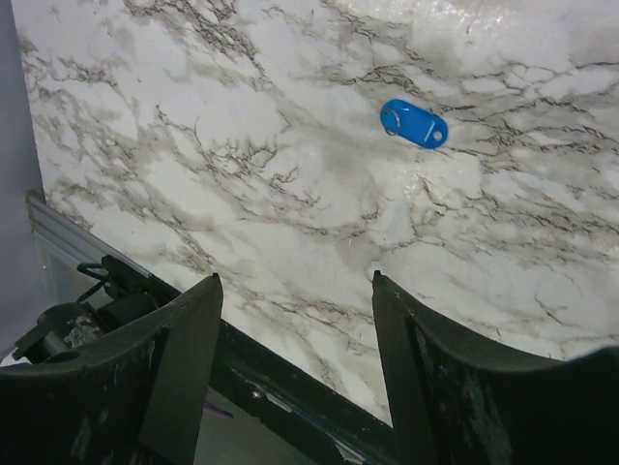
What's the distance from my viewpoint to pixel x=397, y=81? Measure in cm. 25.8 centimetres.
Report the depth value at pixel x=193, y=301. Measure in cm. 11.4 centimetres.
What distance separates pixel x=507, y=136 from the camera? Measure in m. 0.237 metres.
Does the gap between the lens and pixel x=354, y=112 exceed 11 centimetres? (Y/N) Y.
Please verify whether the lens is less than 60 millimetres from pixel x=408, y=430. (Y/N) N.
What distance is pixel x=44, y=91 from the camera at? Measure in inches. 18.6 inches.
